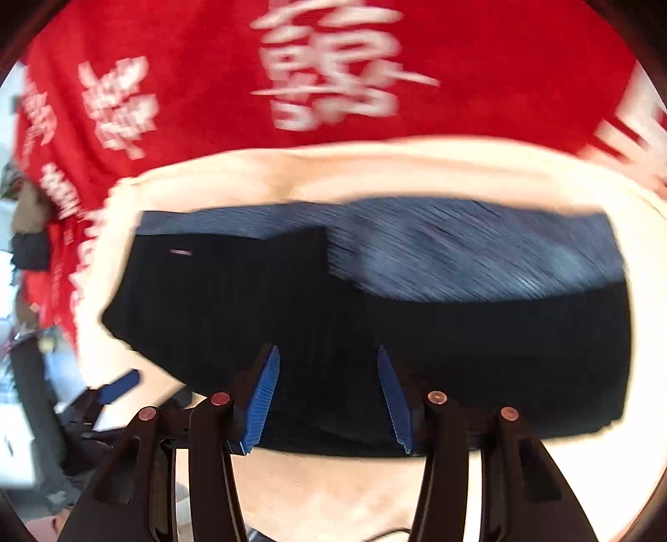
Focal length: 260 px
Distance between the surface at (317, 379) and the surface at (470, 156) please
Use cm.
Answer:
23.8
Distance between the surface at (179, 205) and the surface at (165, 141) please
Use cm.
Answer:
10.5
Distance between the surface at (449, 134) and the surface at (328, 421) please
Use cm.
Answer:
26.1
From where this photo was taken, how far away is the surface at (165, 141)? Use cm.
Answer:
27.2
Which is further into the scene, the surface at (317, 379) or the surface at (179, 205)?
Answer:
surface at (179, 205)
